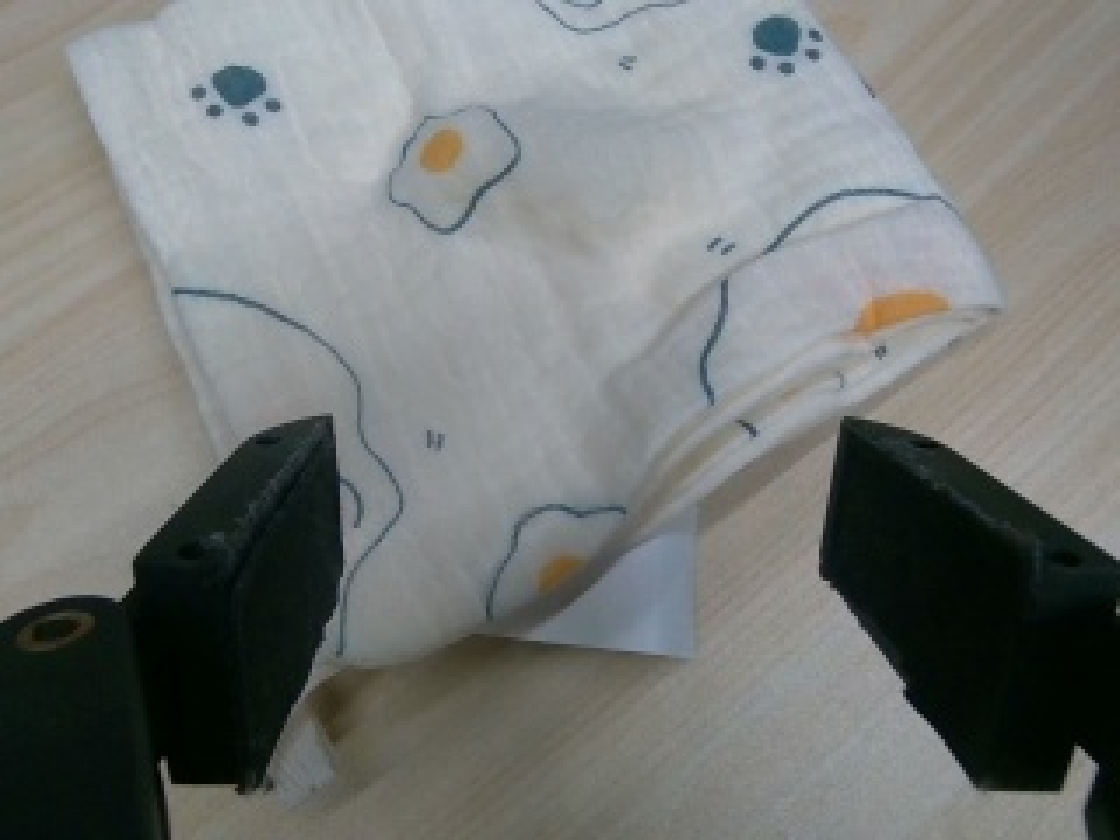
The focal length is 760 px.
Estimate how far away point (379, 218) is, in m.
0.15
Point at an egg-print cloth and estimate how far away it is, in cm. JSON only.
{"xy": [558, 236], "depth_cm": 15.4}
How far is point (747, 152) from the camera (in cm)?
16.1
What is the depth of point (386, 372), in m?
0.15
